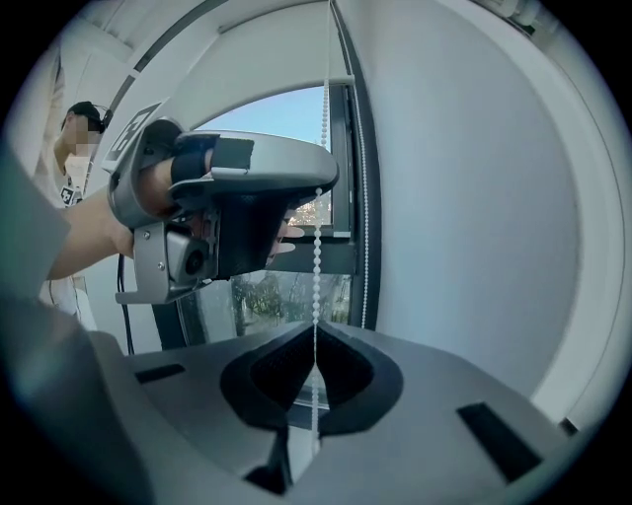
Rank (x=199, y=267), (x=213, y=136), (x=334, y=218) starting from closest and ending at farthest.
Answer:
1. (x=213, y=136)
2. (x=199, y=267)
3. (x=334, y=218)

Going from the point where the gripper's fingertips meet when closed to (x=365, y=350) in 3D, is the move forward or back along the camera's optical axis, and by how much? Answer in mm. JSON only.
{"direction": "back", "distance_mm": 55}

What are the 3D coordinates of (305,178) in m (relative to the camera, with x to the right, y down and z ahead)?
(-0.007, -0.051, 0.098)

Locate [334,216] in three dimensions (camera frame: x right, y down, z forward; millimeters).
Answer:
(34, -64, 273)

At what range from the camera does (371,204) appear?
0.735ft

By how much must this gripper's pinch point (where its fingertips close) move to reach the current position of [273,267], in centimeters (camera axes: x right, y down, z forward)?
(-8.6, -1.6, 20.7)

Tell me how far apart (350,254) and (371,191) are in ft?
0.40

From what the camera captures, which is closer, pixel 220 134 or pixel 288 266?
pixel 220 134

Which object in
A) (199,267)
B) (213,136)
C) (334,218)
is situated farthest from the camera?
(334,218)

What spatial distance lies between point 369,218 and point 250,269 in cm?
18.8

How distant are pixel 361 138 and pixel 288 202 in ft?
0.72

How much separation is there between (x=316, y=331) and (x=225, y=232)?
0.335ft

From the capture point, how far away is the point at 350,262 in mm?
284

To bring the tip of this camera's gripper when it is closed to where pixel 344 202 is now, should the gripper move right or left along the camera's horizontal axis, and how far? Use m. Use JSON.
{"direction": "right", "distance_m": 0.059}

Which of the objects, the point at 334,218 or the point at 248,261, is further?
the point at 334,218

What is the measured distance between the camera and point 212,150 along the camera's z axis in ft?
0.26

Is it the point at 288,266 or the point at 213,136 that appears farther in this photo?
the point at 288,266

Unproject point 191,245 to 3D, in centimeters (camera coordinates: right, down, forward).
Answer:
(-9.4, -0.4, 9.3)

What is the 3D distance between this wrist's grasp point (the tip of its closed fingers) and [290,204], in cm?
9.1

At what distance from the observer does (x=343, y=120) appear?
26.2 centimetres

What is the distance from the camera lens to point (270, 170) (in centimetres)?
9.0

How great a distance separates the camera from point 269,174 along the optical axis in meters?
0.09

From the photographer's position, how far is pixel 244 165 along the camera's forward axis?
8.4 centimetres

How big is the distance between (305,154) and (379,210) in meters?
0.17

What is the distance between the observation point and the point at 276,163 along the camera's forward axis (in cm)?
9.1

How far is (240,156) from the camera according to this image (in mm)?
82
